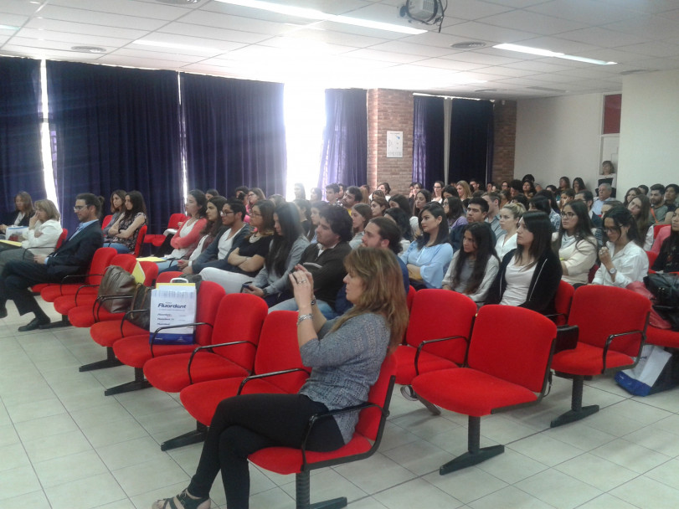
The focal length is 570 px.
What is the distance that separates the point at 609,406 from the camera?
12.2 ft

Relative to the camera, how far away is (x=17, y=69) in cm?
805

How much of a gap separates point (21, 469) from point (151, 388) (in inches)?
45.1

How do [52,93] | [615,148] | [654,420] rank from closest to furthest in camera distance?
1. [654,420]
2. [52,93]
3. [615,148]

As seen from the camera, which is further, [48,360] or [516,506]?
[48,360]

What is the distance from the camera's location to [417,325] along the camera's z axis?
3.48 metres

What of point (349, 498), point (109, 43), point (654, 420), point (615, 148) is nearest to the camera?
point (349, 498)

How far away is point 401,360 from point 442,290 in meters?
0.49

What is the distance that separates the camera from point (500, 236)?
234 inches

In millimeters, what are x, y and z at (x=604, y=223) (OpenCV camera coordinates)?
(2078, -239, 4484)

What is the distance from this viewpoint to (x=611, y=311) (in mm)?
3488

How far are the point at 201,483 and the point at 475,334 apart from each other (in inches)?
64.0

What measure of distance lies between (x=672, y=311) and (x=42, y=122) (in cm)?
837

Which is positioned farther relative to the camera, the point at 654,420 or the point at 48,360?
the point at 48,360

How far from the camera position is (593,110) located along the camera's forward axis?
1228 cm

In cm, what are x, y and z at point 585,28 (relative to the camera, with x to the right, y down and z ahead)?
(273, -250, 634)

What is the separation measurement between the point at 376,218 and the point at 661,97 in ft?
26.0

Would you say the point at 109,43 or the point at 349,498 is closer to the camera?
the point at 349,498

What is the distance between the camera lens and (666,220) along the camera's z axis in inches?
303

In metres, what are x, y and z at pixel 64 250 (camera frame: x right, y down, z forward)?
(-2.55, -0.04, 5.32)

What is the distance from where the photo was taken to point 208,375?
9.75ft

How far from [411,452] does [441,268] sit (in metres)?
1.79

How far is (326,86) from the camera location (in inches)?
434
